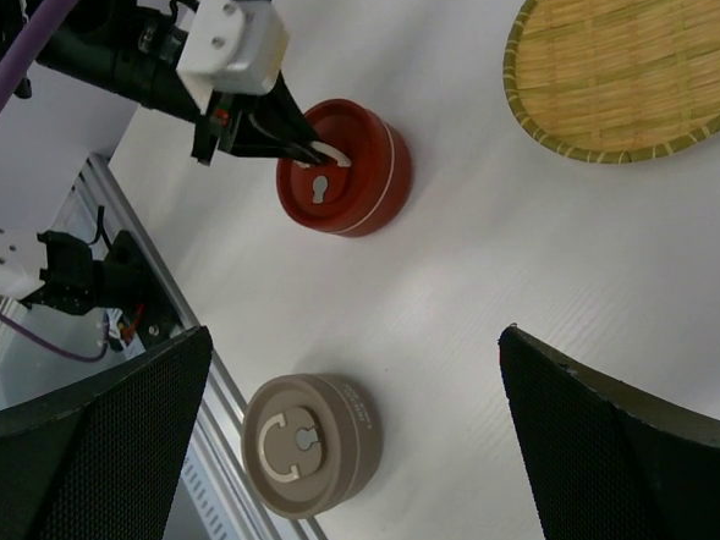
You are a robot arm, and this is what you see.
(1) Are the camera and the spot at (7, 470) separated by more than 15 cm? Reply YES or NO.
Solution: NO
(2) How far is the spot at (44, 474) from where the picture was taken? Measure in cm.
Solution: around 7.1 cm
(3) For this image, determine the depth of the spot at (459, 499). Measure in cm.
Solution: around 37.3 cm
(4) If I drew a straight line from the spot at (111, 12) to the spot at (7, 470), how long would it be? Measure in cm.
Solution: around 29.5 cm
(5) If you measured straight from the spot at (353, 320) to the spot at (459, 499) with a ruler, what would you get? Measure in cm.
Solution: around 17.5 cm
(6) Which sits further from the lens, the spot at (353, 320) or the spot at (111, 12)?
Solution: the spot at (353, 320)
